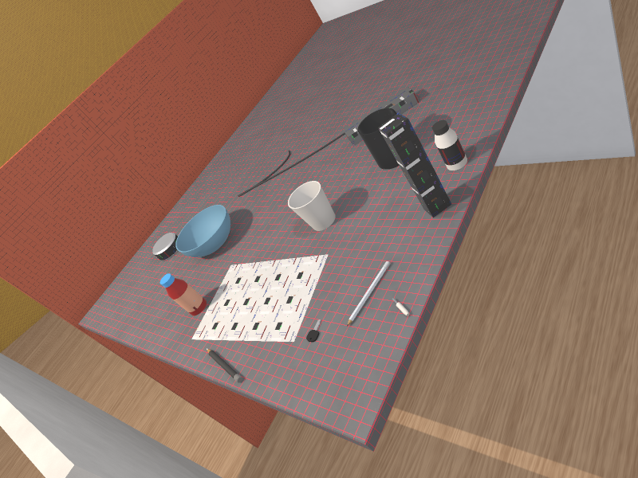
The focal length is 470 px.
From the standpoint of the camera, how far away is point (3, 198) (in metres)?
1.257

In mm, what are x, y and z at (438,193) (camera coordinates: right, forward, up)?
(222, 880, 85)

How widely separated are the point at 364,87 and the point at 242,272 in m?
0.713

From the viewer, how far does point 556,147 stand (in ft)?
6.755

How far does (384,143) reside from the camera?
104.2cm

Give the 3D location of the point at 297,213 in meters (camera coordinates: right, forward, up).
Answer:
(-0.046, 1.035, 0.057)

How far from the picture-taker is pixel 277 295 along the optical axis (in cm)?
99.9

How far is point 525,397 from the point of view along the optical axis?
1516mm

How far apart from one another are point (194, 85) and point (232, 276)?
850mm

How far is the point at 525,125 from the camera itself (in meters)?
2.042

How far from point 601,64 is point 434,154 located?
1.095 metres

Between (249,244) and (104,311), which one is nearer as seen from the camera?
(249,244)

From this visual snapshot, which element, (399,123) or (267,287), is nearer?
(399,123)

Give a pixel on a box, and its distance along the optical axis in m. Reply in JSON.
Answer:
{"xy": [415, 164], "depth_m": 0.833}

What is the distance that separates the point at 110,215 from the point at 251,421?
99.4 centimetres

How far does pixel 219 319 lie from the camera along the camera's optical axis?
105.1cm

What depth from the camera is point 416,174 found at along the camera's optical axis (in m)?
0.844

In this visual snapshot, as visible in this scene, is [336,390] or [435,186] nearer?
[336,390]

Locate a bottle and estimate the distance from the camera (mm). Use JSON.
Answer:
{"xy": [183, 295], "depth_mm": 1070}
